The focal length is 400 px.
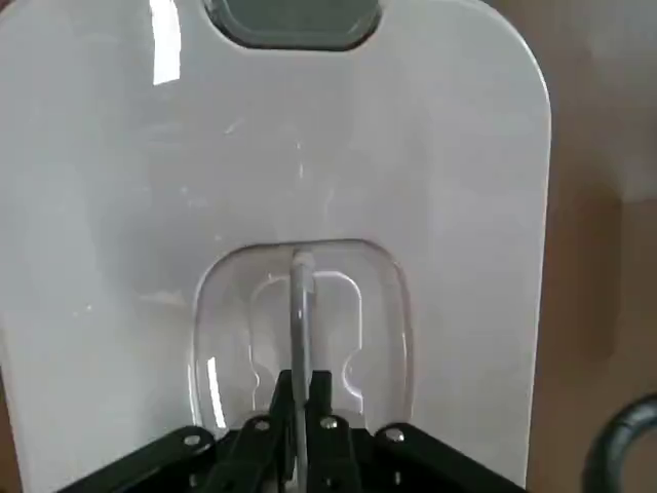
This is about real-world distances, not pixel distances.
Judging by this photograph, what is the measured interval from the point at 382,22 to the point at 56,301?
15.7 cm

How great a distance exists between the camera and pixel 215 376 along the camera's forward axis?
0.165 meters

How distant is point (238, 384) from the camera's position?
0.549 feet

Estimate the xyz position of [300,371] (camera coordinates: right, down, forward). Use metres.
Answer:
(-0.011, 0.045, 0.146)

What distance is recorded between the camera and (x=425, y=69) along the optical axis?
0.505ft

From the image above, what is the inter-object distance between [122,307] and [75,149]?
0.059 m

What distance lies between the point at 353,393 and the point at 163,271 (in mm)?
97

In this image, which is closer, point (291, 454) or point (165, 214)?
point (291, 454)

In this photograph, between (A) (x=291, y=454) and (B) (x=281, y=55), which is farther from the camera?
(B) (x=281, y=55)

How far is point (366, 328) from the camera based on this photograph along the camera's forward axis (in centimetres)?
17.2

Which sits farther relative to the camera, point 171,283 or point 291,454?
point 171,283

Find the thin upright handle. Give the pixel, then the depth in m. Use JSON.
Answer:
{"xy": [300, 307], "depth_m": 0.155}

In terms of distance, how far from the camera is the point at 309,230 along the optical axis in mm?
160

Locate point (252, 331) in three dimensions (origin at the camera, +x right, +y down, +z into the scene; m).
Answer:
(-0.032, 0.034, 0.164)

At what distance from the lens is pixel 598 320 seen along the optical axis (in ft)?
1.331

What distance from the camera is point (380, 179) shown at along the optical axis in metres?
0.160

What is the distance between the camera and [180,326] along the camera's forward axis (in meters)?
0.157

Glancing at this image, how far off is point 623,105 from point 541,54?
101 millimetres
